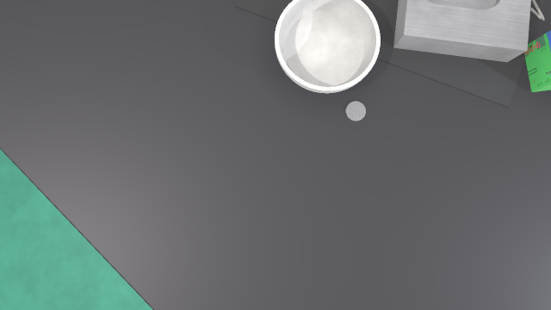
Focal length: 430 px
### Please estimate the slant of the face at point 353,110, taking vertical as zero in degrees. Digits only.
90

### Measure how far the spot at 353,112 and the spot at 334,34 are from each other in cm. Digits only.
10

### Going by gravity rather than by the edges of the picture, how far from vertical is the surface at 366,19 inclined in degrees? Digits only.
9

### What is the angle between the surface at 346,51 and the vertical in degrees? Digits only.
90

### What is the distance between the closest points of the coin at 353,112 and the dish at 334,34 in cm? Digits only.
2

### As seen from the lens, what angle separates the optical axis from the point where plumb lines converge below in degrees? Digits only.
6

